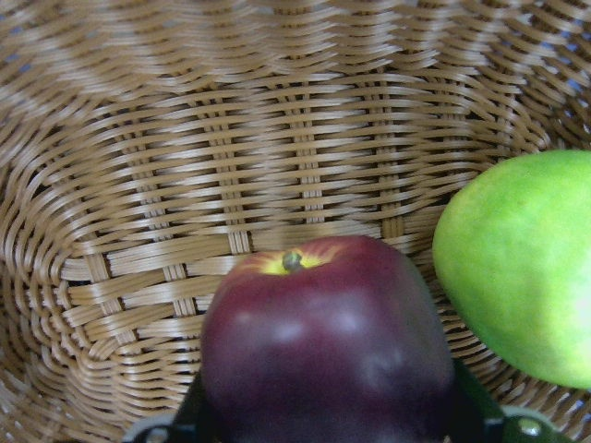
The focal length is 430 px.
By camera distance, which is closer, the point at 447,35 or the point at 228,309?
the point at 228,309

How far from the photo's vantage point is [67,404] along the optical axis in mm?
199

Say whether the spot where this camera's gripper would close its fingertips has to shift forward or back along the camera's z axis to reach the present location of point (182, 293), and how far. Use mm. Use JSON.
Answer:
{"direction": "forward", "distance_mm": 29}

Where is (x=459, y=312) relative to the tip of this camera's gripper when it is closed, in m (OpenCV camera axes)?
(0.050, -0.024, 0.002)

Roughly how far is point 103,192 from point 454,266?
14.3 centimetres

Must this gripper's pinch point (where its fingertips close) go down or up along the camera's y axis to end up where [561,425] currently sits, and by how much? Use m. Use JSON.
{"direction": "down", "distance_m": 0.034}

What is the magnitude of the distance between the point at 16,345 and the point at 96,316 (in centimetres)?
4.0

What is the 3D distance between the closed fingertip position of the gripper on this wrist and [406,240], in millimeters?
69

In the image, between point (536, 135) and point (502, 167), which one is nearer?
point (502, 167)

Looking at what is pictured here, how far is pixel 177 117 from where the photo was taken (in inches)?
6.93

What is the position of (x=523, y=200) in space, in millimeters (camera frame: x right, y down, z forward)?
(73, -7, 139)

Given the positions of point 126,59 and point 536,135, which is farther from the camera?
point 536,135

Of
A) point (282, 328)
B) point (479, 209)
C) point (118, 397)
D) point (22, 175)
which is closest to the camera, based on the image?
point (282, 328)

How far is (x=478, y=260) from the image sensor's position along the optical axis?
5.72 inches

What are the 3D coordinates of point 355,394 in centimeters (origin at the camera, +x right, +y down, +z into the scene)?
(1.6, 4.8, 12.0)

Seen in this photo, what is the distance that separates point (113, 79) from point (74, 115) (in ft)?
0.081

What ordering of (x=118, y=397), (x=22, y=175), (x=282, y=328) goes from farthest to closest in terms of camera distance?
(x=118, y=397) > (x=22, y=175) > (x=282, y=328)

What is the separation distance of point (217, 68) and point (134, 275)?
0.094 m

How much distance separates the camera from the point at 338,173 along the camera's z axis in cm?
18.4

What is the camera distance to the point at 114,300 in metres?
0.188

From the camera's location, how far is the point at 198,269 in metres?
0.188

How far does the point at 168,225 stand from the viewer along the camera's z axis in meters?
0.185

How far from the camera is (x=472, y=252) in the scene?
0.484ft

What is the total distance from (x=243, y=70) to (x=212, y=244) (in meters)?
0.073

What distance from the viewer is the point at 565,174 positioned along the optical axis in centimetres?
13.6

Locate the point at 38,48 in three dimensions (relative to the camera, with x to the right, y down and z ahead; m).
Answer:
(-0.085, -0.057, 0.140)

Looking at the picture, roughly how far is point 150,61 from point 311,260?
9.5 centimetres
